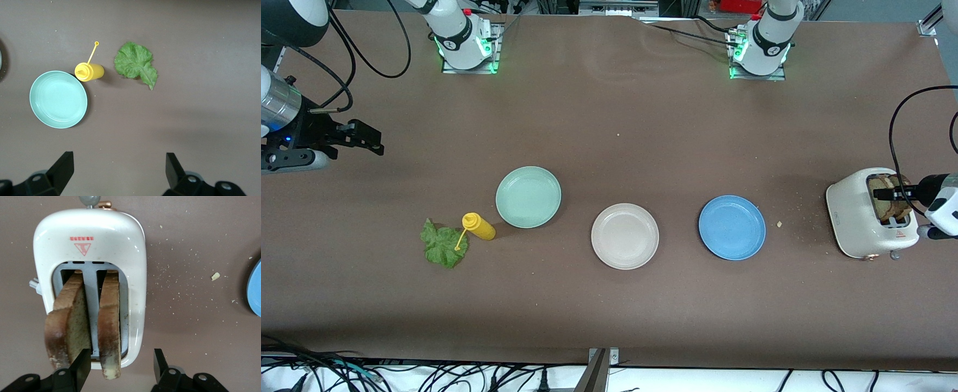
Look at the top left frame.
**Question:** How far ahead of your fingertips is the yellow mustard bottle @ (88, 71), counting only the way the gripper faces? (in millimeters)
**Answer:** 238 millimeters or so.

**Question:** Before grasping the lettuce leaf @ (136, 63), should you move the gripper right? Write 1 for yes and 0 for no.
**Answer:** 1

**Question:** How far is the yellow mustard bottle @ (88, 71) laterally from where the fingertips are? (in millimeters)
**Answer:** 92 millimeters to the left.

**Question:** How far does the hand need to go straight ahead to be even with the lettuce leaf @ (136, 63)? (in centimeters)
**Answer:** Something like 36.9 centimeters.

